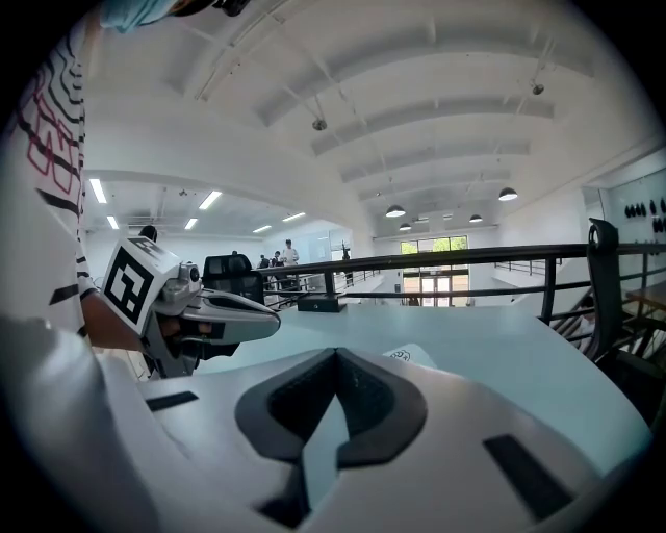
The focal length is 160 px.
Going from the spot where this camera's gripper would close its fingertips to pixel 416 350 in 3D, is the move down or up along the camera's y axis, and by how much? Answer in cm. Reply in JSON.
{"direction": "down", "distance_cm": 15.0}

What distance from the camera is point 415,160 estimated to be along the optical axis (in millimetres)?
3599

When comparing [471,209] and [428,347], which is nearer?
[428,347]

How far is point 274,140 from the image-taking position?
265.0cm

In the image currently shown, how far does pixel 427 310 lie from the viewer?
67.5cm

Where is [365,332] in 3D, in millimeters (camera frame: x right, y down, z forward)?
(110, 230, 543)

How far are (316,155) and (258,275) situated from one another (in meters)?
3.753

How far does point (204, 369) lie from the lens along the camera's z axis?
0.326 m

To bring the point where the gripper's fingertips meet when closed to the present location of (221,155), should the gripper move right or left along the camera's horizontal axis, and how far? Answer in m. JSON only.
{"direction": "left", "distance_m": 1.857}

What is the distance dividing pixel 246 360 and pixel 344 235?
5779 mm

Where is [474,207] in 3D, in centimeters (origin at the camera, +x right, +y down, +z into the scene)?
(553.5, -246.0, 484.0)

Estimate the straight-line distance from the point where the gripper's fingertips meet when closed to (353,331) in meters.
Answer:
0.494

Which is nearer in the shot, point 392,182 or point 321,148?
point 321,148

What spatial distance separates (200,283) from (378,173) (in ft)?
16.955

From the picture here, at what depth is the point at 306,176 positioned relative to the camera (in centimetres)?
356.1

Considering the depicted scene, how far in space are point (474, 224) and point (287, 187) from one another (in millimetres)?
6912

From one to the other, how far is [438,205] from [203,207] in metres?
7.940

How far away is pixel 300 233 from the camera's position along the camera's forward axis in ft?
20.620

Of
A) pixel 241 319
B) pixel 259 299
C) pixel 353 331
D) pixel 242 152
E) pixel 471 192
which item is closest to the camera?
pixel 241 319

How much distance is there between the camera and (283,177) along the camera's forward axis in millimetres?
3023

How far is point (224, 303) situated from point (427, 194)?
6.539m

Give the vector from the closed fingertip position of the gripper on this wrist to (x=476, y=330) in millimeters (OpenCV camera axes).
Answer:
(483, 155, 300)

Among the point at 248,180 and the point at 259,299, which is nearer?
the point at 259,299

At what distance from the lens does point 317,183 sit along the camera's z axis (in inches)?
153.85

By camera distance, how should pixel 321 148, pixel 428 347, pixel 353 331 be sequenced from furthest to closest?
pixel 321 148 > pixel 353 331 > pixel 428 347

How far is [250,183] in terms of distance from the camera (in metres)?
2.423

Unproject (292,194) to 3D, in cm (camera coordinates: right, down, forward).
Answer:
(-95.5, -169.4, 328.7)
